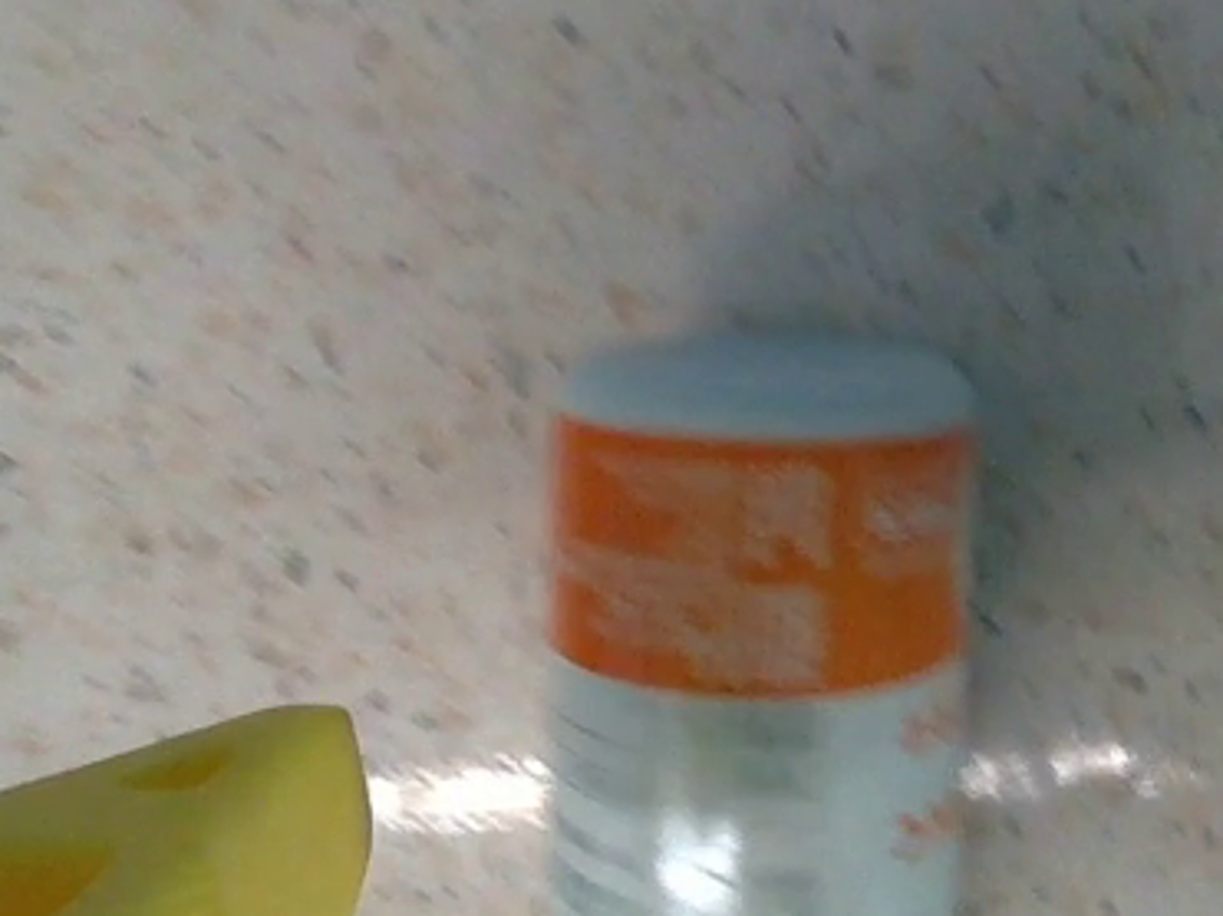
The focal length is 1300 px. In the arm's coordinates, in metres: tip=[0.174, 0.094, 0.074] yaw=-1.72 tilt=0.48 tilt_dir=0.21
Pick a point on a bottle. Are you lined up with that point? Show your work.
Bottle: pixel (763, 710)
Spot straight below the gripper: (867, 668)
Offset right in the picture ≈ -0.010 m
Offset up in the picture ≈ -0.003 m
Picture right, in the arm's axes = (cos(yaw), sin(yaw)) = (cos(-1.72), sin(-1.72)) = (-0.149, -0.989)
Picture up, in the arm's axes = (-sin(yaw), cos(yaw)) = (0.989, -0.149)
Move = offset right × picture right + offset up × picture up = -0.010 × (-0.149, -0.989) + (-0.003) × (0.989, -0.149) = (-0.001, 0.010) m
Target = tip + move = (0.174, 0.094) + (-0.001, 0.010) = (0.173, 0.104) m
Length of the move = √((-0.001)² + 0.010²) = 0.010 m
Lined up (within 0.02 m)? 0.010 < 0.02, so yes
